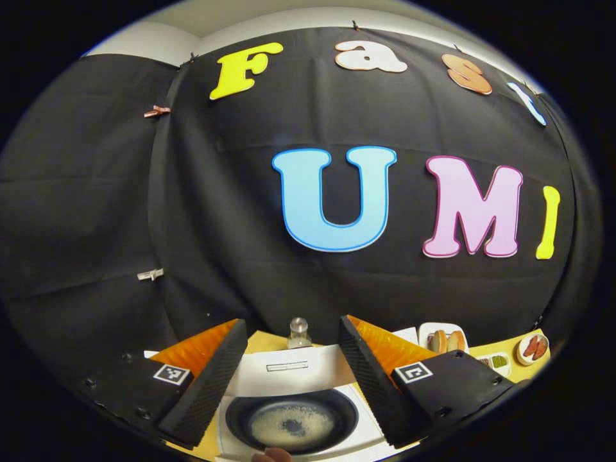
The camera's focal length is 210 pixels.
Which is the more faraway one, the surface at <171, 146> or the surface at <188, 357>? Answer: the surface at <171, 146>
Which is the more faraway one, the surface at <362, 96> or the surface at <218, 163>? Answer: the surface at <218, 163>
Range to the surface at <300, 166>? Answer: approximately 53.6 centimetres
